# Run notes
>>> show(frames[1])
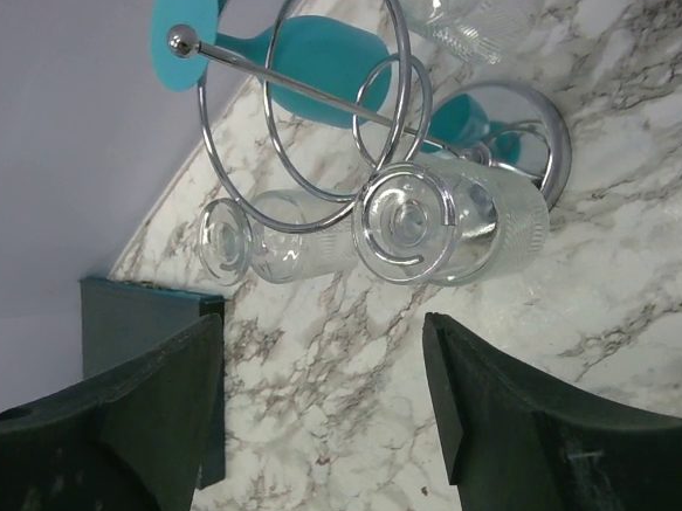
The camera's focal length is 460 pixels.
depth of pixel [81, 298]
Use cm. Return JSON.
{"value_cm": 94.4}

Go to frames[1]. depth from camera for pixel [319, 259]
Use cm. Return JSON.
{"value_cm": 32.2}

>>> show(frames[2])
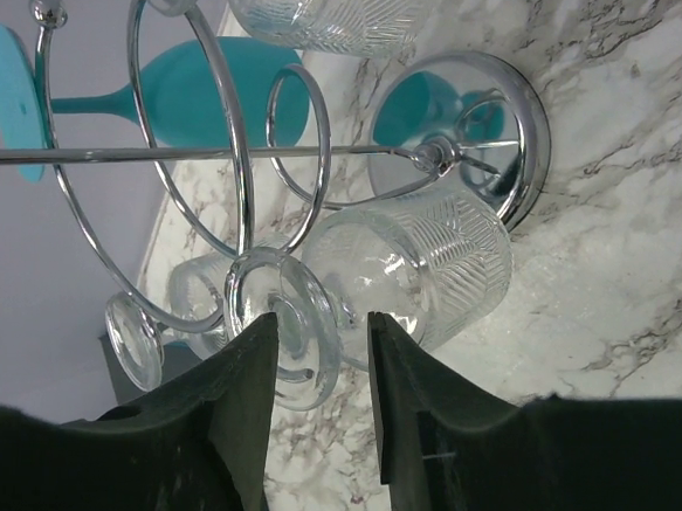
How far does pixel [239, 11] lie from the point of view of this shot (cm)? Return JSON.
{"value_cm": 18.7}

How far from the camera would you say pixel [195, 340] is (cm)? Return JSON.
{"value_cm": 25.7}

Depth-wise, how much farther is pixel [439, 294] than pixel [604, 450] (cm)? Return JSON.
{"value_cm": 14.3}

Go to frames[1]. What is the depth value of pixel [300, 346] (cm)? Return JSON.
{"value_cm": 59.2}

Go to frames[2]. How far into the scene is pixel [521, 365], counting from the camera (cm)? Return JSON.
{"value_cm": 35.0}

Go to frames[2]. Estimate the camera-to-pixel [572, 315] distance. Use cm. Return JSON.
{"value_cm": 31.5}

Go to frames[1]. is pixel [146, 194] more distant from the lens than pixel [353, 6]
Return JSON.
{"value": true}

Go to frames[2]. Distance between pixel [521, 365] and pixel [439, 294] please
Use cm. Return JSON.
{"value_cm": 21.5}

